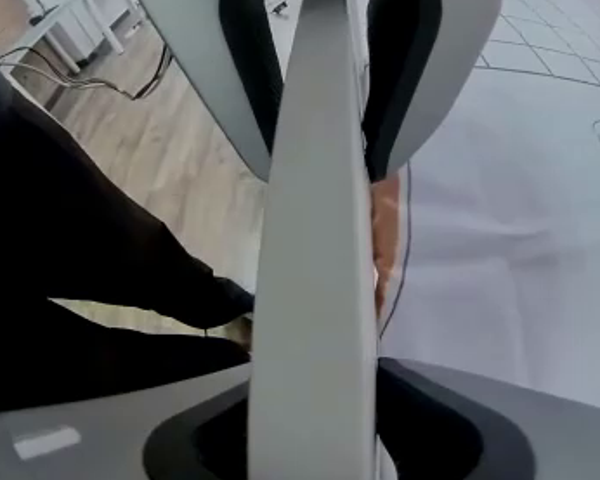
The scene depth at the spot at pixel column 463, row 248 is 11.4 cm.
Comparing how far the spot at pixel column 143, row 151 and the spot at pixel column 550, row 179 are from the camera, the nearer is the spot at pixel column 550, row 179.
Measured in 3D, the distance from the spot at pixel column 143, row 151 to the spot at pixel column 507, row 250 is 159.4 cm.
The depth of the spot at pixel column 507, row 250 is 10.8 cm.
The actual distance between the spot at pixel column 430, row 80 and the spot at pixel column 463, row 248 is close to 8.3 cm.
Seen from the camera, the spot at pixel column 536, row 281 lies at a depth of 9.9 cm.
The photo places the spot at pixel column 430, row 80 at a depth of 6.8 cm.
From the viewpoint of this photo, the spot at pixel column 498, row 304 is 10.1 cm away.
